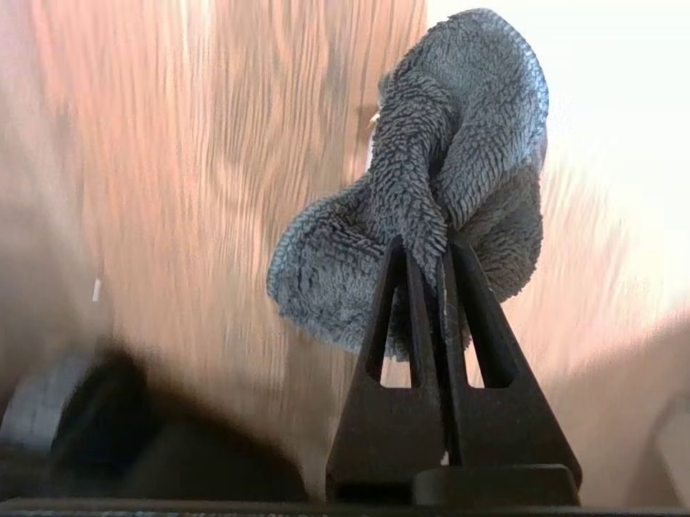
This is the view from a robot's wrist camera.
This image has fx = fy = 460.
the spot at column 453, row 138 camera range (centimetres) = 13.6
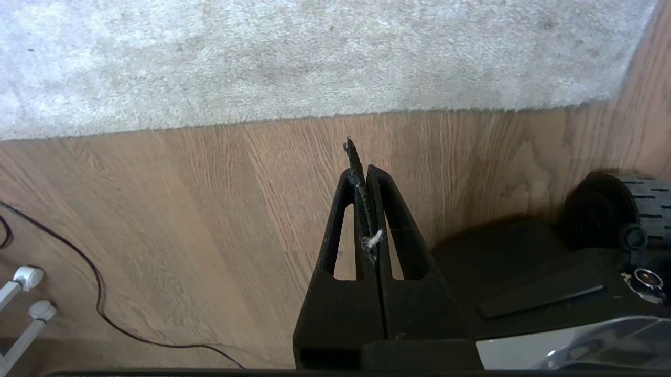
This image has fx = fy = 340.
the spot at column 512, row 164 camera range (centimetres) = 49.1
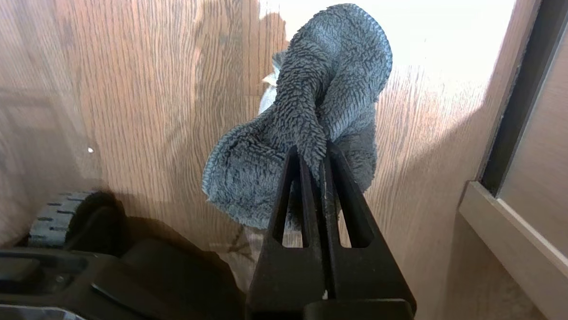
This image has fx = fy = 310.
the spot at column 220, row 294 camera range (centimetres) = 51.1
